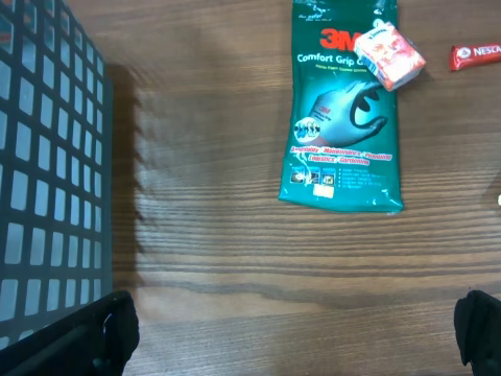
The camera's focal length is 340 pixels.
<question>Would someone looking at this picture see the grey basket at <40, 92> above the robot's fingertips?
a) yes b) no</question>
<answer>a</answer>
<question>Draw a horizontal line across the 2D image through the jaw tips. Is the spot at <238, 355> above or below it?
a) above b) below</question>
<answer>b</answer>
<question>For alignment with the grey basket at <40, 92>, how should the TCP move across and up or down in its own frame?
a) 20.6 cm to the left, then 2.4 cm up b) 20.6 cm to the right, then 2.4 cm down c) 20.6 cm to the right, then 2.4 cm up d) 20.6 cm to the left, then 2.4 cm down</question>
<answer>a</answer>
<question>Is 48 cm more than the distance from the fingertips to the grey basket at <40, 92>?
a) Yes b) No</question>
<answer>a</answer>
